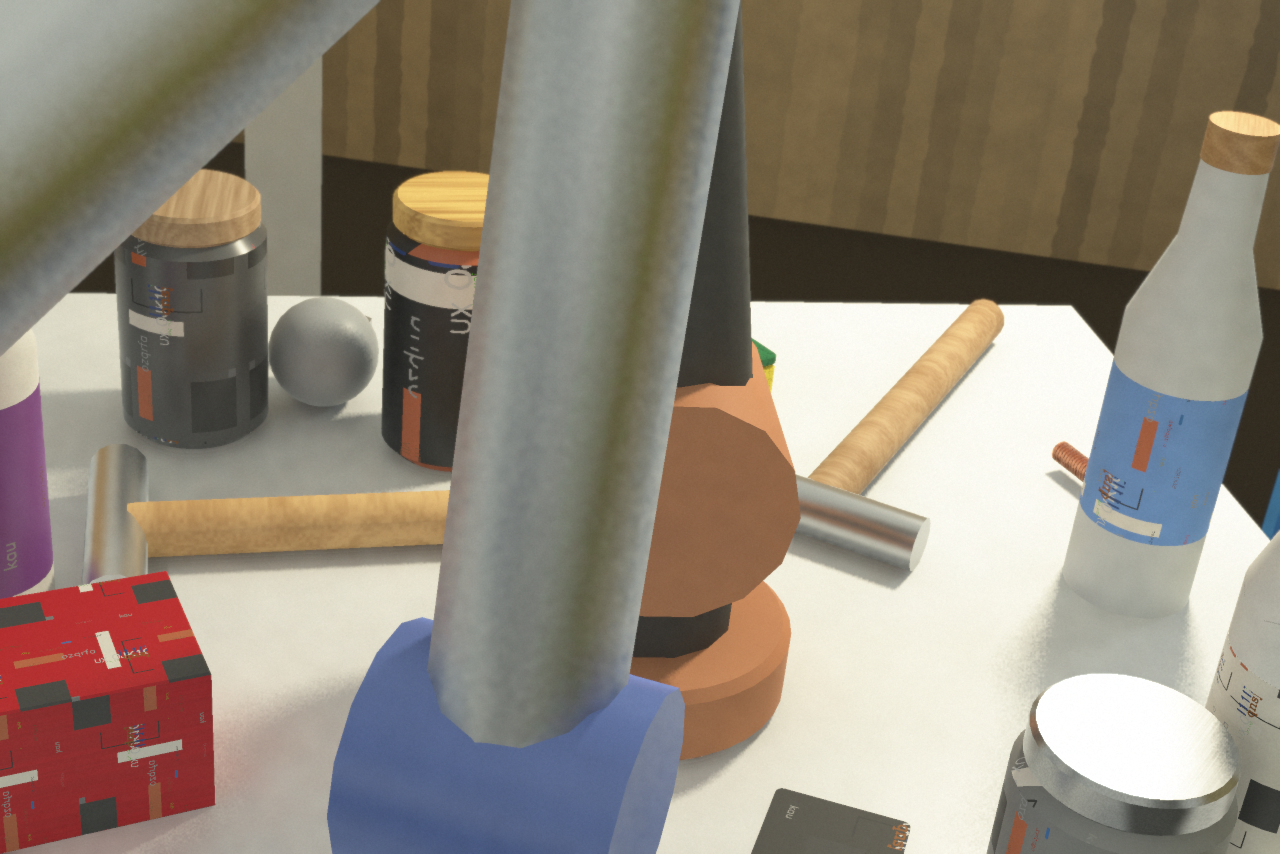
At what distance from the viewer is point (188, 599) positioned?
0.790 meters

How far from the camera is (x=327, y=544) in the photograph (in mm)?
822

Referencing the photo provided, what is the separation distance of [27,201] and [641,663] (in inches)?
15.93

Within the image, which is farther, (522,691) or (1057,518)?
(1057,518)

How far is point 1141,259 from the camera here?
314.2cm

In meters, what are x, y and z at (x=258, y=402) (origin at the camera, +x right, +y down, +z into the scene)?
(-0.191, -0.012, 0.908)

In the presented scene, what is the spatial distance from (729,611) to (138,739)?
0.778 feet

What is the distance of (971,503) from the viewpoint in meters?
0.924

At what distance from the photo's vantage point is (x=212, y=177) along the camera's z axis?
88.7cm

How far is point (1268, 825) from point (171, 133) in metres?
0.447

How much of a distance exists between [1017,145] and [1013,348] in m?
2.078

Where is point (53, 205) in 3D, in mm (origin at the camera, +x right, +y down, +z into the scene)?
(-117, -44, 363)

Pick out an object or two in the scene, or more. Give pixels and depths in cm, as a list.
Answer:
- ball (323, 351): 91.6 cm
- jar (195, 316): 86.1 cm

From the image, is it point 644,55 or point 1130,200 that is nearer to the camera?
point 644,55

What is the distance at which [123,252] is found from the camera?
856mm

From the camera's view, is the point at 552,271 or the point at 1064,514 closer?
the point at 552,271

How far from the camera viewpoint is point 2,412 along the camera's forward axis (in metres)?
0.715

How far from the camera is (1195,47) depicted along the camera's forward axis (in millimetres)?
2961
